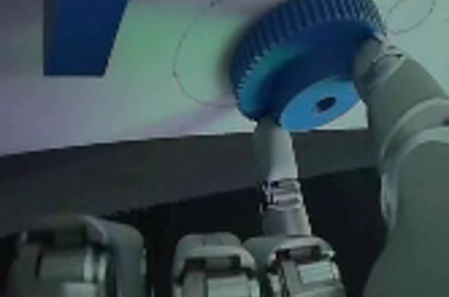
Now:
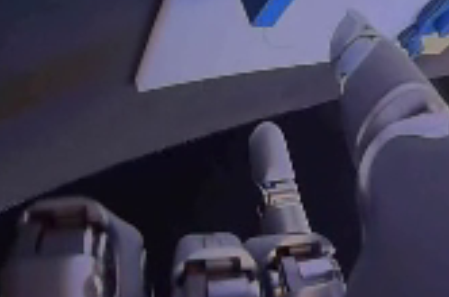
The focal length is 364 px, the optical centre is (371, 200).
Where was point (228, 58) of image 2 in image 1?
[133, 115]
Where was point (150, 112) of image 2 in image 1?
[44, 176]
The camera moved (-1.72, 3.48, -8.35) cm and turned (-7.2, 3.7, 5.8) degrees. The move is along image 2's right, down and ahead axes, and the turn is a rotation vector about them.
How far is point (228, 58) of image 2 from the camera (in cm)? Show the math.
In image 1: (133, 115)
Lens distortion: too large to triangulate
Depth ≈ 19.0 cm
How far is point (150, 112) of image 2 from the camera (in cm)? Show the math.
In image 1: (44, 176)
Lens distortion: too large to triangulate
Depth ≈ 19.3 cm
